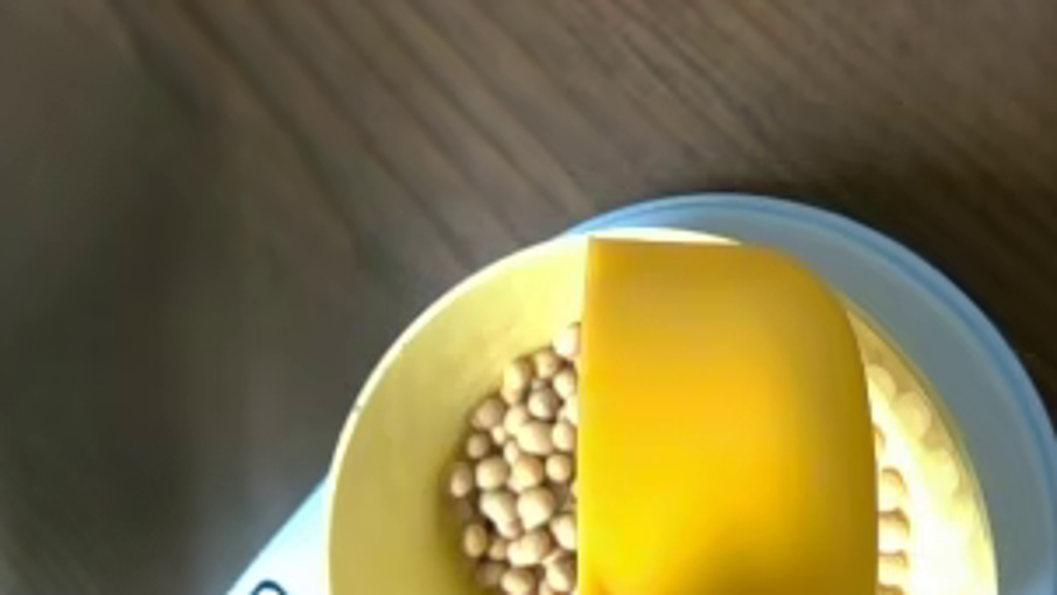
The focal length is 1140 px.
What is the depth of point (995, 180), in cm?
25.2
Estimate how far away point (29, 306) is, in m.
0.33
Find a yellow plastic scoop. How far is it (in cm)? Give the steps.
Position in the image: (726, 467)
Edges: (582, 512), (873, 512)
Apparent span = 873 - 582 = 291 px
Actual span ~ 3.1 cm
Depth = focal length * actual span / apparent span = 1140 * 3.1 / 291 = 12.1 cm
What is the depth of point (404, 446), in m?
0.22
